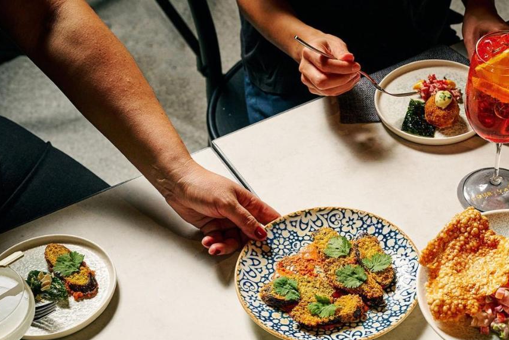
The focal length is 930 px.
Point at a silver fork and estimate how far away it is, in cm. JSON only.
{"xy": [360, 72], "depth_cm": 130.1}
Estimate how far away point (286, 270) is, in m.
1.14
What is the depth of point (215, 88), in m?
1.59
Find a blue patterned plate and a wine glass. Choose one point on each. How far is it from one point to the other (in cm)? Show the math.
Blue patterned plate: at (301, 236), depth ~ 116.9 cm
Wine glass: at (501, 114), depth ~ 109.5 cm
Difference in the image plane ~ 27.6 cm
Depth difference = 116.9 - 109.5 = 7.4 cm
Distance = sqrt(difference in the image plane**2 + depth difference**2) = sqrt(27.6**2 + 7.4**2) = 28.6 cm
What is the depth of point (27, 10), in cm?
122.1
